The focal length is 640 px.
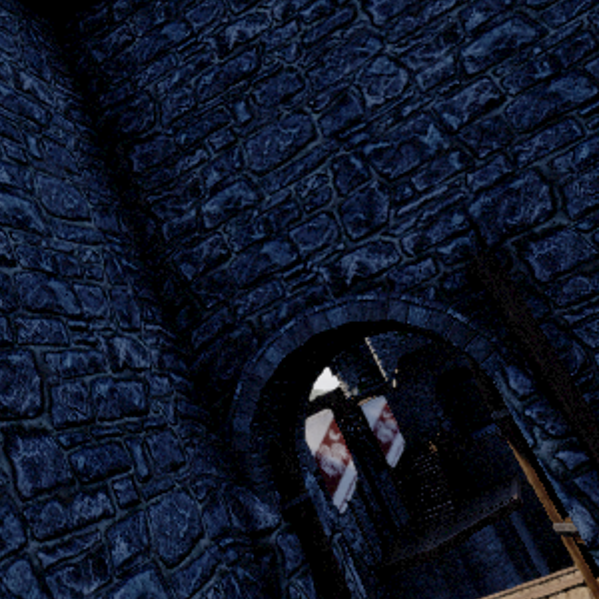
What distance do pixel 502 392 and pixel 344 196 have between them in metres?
2.61

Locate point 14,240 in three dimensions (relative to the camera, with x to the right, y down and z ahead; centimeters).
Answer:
(-260, -54, 553)

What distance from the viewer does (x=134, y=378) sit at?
6.44 metres

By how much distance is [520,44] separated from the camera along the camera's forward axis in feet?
22.9

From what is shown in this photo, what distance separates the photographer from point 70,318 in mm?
5838

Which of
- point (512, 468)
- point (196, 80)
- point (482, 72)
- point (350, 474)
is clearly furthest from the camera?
point (512, 468)

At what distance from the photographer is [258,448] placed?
25.1ft

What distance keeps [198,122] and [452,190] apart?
129 inches

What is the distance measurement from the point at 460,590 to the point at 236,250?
24632 millimetres

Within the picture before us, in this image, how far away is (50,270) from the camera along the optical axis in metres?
5.87

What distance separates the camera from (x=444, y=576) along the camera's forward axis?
28.4 metres

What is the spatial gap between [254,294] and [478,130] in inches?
122

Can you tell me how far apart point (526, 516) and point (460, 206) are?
32792 millimetres

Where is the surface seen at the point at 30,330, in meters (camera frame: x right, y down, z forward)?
(-2.27, 0.25, 5.21)

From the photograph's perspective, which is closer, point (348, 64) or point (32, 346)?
point (32, 346)

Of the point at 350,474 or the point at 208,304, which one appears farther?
the point at 350,474

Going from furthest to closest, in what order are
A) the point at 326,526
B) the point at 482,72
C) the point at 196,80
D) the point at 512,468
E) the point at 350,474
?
the point at 512,468 → the point at 350,474 → the point at 326,526 → the point at 196,80 → the point at 482,72

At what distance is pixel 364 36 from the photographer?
24.5 ft

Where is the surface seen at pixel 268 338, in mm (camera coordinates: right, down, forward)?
(-392, 413, 7473)

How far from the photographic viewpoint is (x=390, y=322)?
730 cm

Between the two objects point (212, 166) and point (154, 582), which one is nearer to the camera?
point (154, 582)

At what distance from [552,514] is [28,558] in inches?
209

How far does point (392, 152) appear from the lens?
23.9 ft
